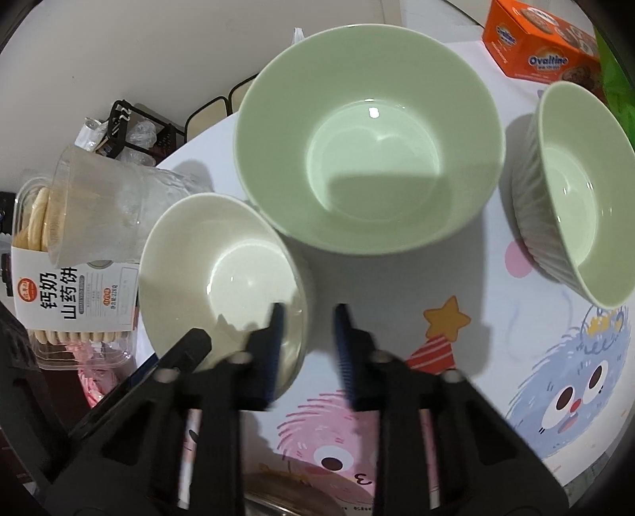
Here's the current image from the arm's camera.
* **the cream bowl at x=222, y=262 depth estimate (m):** 0.172
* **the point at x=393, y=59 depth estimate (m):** 0.090
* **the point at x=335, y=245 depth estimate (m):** 0.085
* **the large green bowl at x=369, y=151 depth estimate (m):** 0.138
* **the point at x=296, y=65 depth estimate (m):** 0.098
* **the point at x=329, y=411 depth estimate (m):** 0.144
